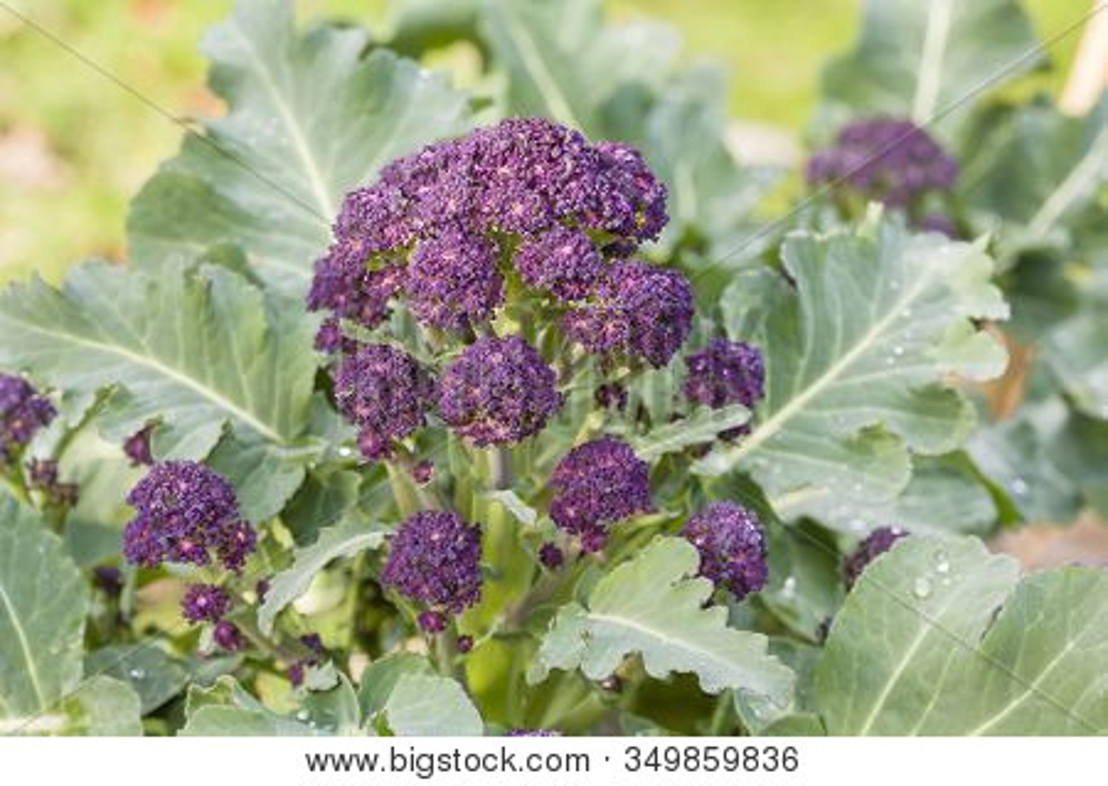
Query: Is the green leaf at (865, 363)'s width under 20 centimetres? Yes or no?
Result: yes
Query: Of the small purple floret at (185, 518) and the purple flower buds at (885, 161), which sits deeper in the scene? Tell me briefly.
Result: The farther one is the purple flower buds.
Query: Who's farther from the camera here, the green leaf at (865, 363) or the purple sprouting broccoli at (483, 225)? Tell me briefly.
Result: I think the green leaf.
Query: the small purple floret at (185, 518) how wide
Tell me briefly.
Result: Approximately 4.0 centimetres.
